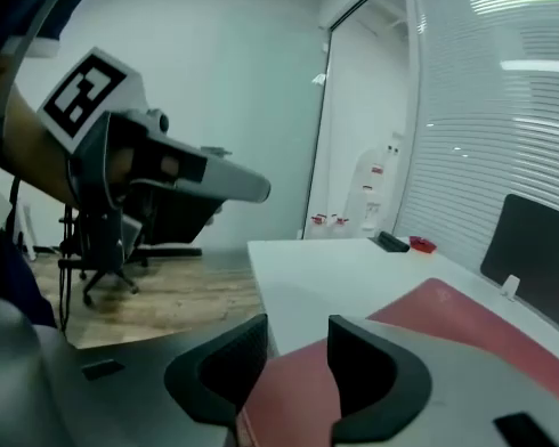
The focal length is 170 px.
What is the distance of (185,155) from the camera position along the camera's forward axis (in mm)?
105

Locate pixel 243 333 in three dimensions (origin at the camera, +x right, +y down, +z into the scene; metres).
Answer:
(-0.018, 0.052, 0.074)

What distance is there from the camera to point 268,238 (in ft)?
5.34

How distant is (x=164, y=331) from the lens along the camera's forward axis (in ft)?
2.87

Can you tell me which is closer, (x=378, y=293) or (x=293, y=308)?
(x=293, y=308)

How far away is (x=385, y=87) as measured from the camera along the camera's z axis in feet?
5.41

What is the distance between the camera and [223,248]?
1555mm

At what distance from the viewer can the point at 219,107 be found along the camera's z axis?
1185 mm

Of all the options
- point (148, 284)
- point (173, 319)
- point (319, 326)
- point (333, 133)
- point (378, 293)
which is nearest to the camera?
point (319, 326)

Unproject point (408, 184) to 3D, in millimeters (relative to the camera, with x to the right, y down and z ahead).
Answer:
(530, -169, 591)

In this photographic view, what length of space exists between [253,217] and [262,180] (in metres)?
1.41

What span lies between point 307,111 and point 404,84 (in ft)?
6.06

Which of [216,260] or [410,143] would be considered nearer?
[410,143]

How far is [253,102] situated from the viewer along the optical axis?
122.4cm

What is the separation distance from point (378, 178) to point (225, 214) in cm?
169.8

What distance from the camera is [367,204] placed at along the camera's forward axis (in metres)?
1.82

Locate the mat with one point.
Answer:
(472, 323)

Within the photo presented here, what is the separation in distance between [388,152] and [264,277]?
2447 millimetres
